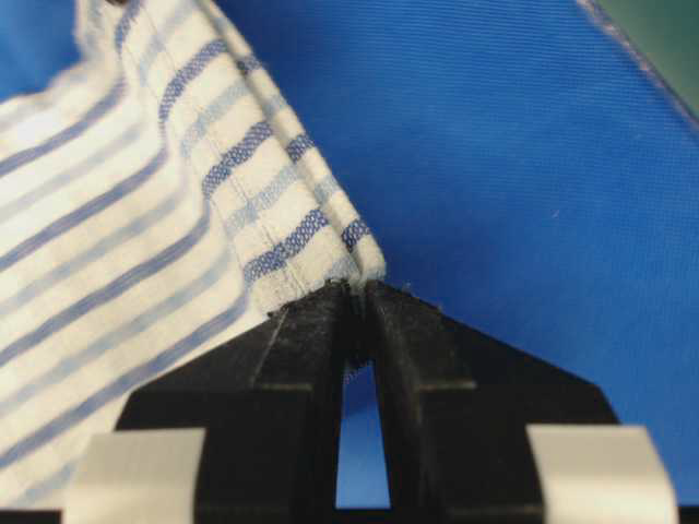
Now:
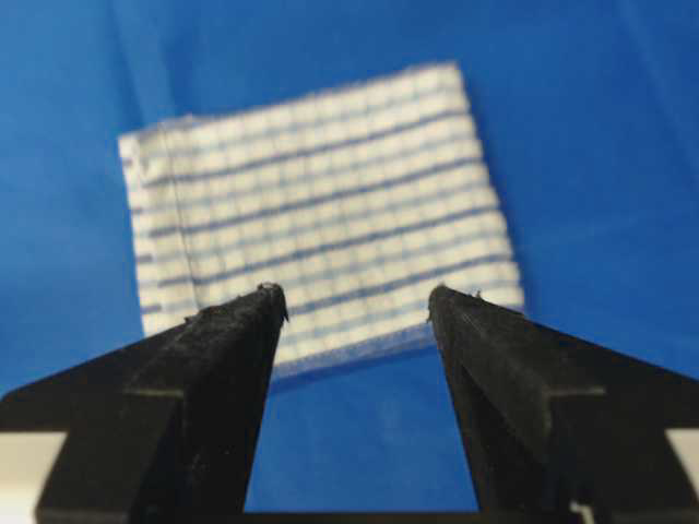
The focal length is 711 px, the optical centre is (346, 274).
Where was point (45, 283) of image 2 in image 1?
out of view
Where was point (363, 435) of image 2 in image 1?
out of view
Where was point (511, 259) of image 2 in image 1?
out of view
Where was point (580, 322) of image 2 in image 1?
out of view
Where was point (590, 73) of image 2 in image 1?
out of view
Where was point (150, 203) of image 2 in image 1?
out of view
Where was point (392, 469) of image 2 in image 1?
out of view
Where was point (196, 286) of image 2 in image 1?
out of view
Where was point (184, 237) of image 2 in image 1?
out of view
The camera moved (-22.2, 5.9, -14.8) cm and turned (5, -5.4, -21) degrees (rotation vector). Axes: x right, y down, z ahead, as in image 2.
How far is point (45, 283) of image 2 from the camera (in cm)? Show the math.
Same point in image 1: out of view, so can't triangulate
Depth: about 36.6 cm
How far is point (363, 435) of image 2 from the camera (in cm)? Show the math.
Same point in image 1: out of view, so can't triangulate
Depth: about 34.1 cm
